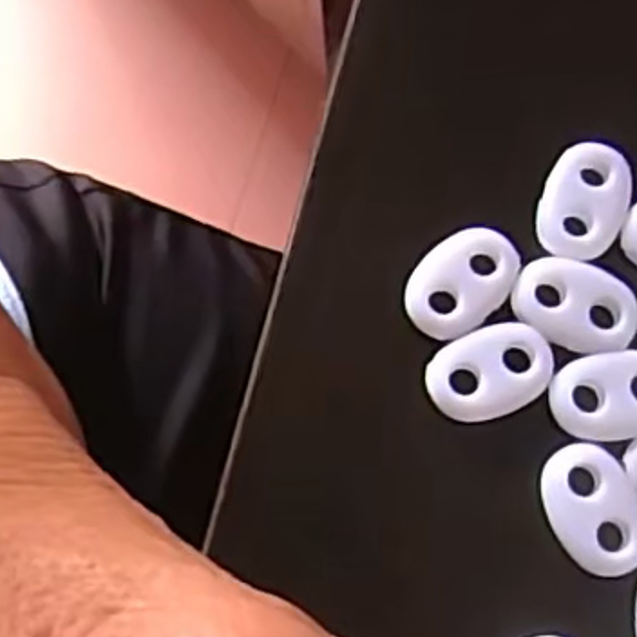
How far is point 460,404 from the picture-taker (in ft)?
0.599

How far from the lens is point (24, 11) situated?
4.223 feet

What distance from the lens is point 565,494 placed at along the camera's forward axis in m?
0.179

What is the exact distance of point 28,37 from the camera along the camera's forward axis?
1.304 meters

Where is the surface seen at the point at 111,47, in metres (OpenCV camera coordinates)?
(-0.247, -0.323, 1.245)

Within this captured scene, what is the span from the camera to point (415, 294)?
18.7 centimetres

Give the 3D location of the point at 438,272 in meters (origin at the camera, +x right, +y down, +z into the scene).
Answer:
(0.022, -0.008, 0.187)

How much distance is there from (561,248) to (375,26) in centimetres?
6.0

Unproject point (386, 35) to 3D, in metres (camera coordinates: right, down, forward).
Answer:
(0.014, -0.057, 0.210)

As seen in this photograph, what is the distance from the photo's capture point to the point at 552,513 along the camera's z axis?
0.180 m

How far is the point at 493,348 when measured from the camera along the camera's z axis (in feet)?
0.604

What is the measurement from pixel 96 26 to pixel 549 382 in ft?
3.796

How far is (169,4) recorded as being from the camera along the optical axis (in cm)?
115.4

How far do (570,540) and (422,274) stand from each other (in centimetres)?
5.3

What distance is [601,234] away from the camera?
18.8cm

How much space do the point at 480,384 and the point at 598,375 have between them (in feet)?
0.068
